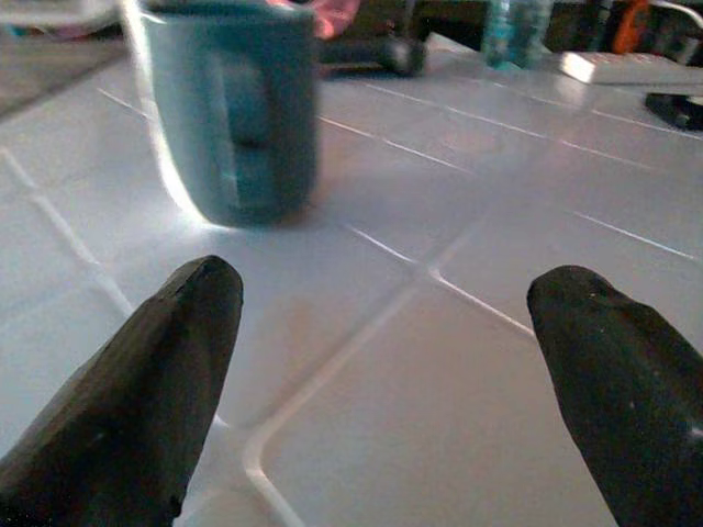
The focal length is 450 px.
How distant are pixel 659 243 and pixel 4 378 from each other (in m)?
0.281

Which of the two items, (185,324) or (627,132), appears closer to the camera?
(185,324)

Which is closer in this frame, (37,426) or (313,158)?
(37,426)

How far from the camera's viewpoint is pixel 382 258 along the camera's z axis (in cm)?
20.4

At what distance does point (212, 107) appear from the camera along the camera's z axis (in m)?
0.180

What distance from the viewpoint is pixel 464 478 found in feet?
0.370

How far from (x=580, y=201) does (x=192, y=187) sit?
0.211m

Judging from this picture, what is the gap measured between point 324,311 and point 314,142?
0.086m

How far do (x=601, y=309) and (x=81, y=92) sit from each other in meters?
0.490

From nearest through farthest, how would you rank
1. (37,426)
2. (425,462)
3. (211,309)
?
(37,426) → (211,309) → (425,462)

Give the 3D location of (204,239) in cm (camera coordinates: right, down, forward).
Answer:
(-7.2, -0.9, 21.7)

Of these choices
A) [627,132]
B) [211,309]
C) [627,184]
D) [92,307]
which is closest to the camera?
[211,309]

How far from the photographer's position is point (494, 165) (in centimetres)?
29.6

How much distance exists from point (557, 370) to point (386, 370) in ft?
0.221

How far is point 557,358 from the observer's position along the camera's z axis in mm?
88

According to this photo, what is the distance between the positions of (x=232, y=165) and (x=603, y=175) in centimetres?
23.5

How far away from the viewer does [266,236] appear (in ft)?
0.720

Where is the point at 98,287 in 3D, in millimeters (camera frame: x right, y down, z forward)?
(-107, 12, 186)

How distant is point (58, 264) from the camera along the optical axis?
201 mm

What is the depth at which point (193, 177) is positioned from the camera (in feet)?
0.648

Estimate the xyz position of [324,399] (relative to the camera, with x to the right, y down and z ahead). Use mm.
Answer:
(-8, 44, 138)

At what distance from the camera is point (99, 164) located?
294 millimetres

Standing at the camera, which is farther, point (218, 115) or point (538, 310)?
point (218, 115)
